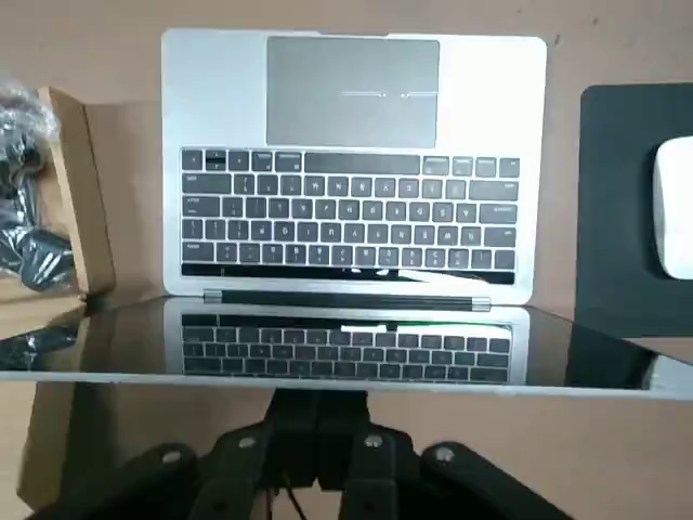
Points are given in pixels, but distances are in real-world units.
Input: How far from point 345,221 is point 106,459? Tell me briefly.
Output: 0.296 m
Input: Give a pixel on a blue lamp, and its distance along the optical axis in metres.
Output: I can't find the blue lamp in this picture.
